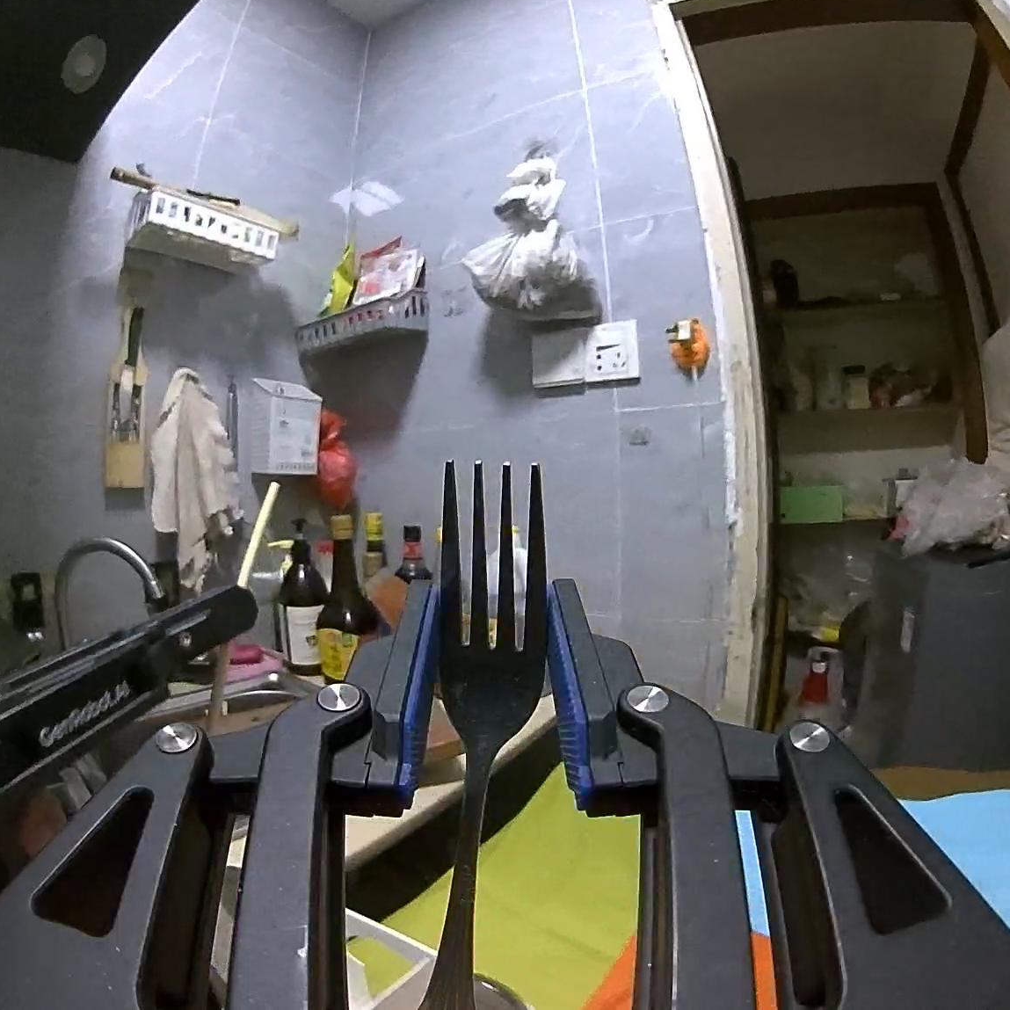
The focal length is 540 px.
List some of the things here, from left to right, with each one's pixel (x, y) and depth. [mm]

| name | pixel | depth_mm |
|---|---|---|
| metal faucet | [155, 597] | 517 |
| white plastic basket | [163, 221] | 639 |
| beige towel | [194, 498] | 752 |
| dark glass bottle | [303, 592] | 826 |
| red plastic bag | [337, 466] | 962 |
| dark glass bottle | [347, 620] | 769 |
| dark glass bottle | [374, 557] | 874 |
| white plastic basket | [407, 313] | 904 |
| dark glass bottle | [412, 568] | 889 |
| wooden cutting board | [444, 743] | 486 |
| white plastic bag | [535, 270] | 740 |
| white wall socket | [612, 354] | 762 |
| white plastic bag | [822, 584] | 1591 |

